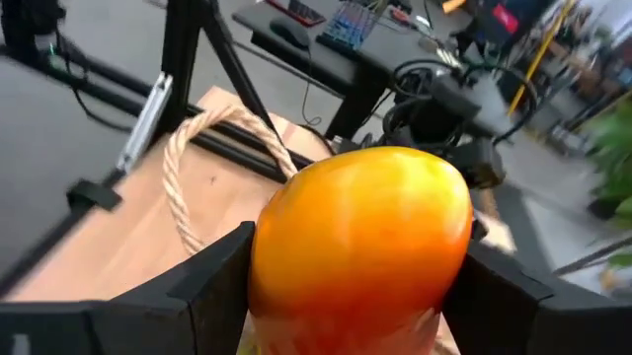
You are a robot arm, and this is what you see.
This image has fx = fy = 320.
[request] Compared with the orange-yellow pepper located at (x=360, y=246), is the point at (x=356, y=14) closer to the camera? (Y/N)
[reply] N
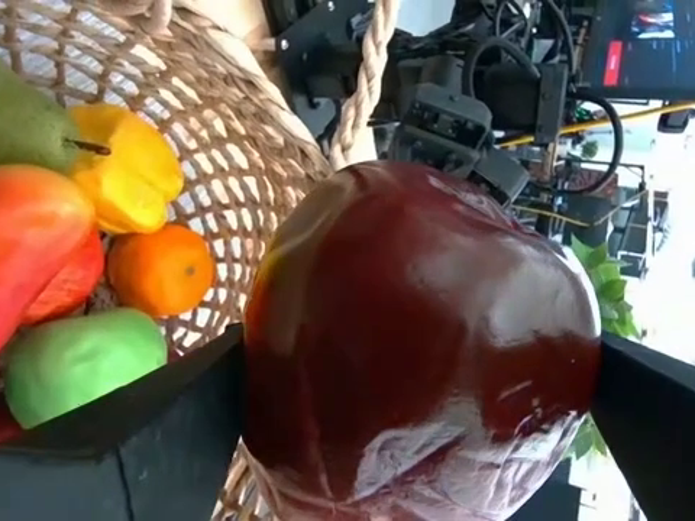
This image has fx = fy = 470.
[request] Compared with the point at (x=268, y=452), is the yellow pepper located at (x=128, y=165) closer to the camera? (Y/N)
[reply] N
